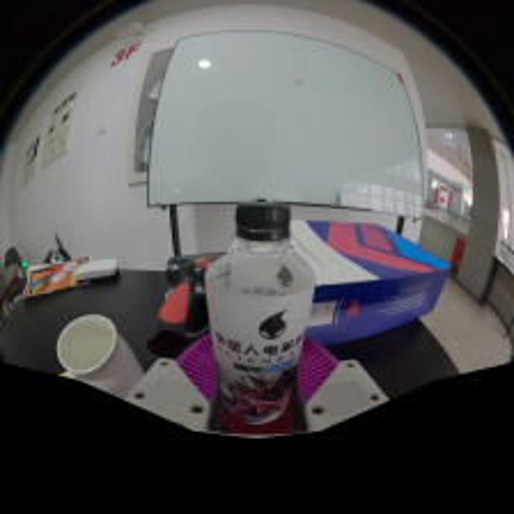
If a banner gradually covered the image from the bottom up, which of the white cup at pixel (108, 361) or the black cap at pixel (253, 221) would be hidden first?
The white cup.
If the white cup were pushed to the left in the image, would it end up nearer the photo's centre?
No.
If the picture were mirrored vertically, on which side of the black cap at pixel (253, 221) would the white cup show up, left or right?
Left.
